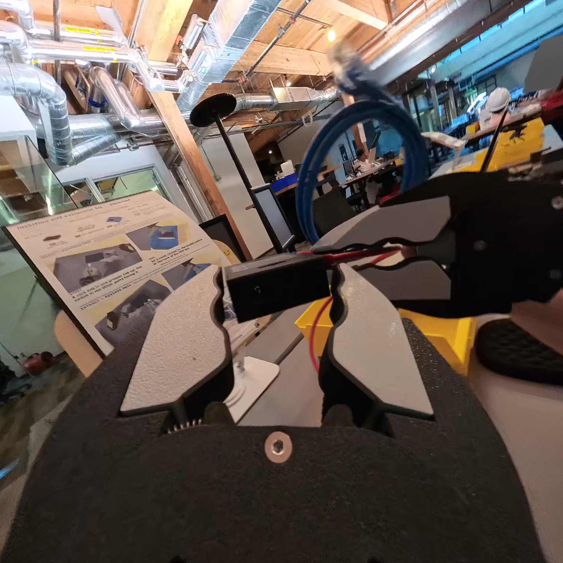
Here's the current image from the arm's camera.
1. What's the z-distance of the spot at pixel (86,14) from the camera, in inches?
90.6 inches
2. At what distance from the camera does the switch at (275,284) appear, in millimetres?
121 millimetres
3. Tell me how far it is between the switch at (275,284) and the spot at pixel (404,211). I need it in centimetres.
10.0 centimetres
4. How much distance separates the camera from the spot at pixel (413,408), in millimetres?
61 millimetres
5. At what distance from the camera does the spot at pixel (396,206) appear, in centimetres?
15.4 centimetres
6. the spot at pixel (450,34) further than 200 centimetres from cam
Yes
